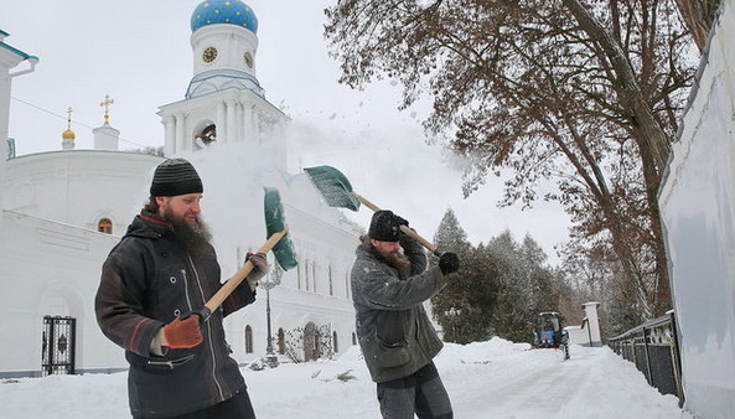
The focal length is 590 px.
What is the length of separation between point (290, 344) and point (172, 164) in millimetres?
29934

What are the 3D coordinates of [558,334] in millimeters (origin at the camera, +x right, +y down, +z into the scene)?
(10858, 7105, 34062)

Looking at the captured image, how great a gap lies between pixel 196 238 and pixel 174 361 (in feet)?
2.14

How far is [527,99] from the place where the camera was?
12.4 meters

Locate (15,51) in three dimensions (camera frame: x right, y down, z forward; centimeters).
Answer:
(-1090, -489, 1811)

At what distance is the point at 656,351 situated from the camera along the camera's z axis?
8108 millimetres

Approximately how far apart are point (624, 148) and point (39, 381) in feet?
52.1

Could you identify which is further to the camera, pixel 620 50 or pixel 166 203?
pixel 620 50

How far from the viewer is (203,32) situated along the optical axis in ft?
106

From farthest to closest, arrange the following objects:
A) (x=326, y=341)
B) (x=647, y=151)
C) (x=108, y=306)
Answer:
(x=326, y=341) → (x=647, y=151) → (x=108, y=306)

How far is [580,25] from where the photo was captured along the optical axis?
33.6 ft

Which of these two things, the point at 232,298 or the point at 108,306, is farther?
the point at 232,298

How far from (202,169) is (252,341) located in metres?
25.7

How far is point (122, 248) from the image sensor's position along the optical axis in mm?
2669

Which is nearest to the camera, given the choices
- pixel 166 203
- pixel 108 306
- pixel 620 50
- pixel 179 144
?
pixel 108 306

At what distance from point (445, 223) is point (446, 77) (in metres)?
38.6

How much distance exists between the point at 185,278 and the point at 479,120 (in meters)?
11.5

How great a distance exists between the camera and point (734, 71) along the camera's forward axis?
2525 mm

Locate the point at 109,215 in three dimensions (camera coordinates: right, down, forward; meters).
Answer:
(-11.61, 0.25, 26.39)

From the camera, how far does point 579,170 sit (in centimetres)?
1672

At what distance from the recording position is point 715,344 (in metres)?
3.40

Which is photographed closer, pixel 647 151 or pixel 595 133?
pixel 647 151

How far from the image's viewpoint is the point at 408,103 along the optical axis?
12466mm
